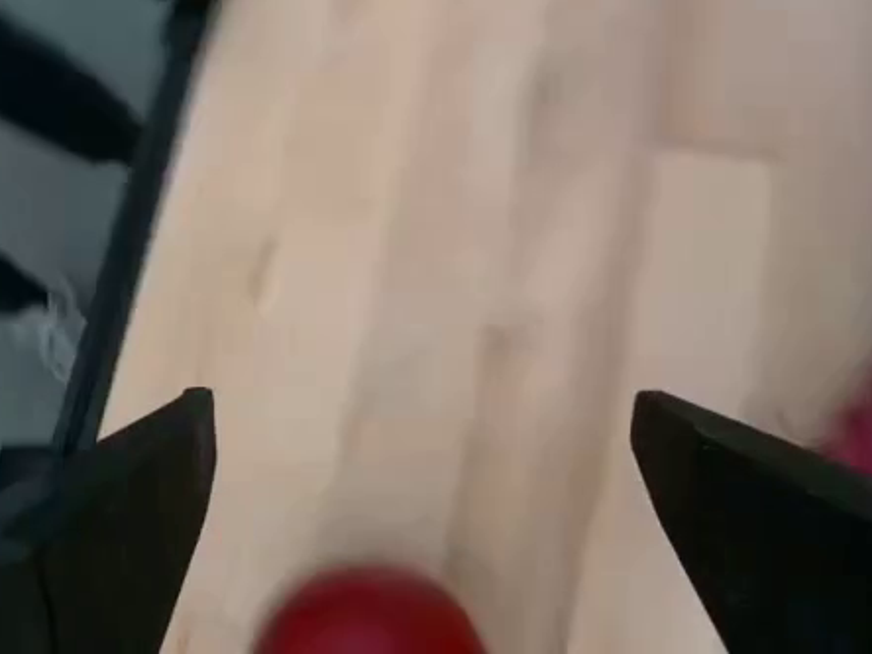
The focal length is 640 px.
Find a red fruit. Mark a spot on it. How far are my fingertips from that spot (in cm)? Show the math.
Where the fingertips would meet: at (436, 412), depth ≈ 10.9 cm
Red fruit: at (364, 611), depth ≈ 21.3 cm
Ahead = object depth - fingertip depth = 21.3 - 10.9 = 10.4 cm
Right of the fingertips ≈ -1.4 cm
Down from the fingertips ≈ 8.5 cm
Total distance = sqrt(ahead^2 + right^2 + down^2) = sqrt(10.4^2 + (-1.4)^2 + 8.5^2) = 13.5 cm
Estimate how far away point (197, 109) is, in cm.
28.2
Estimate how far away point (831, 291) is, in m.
0.219
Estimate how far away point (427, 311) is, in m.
0.246
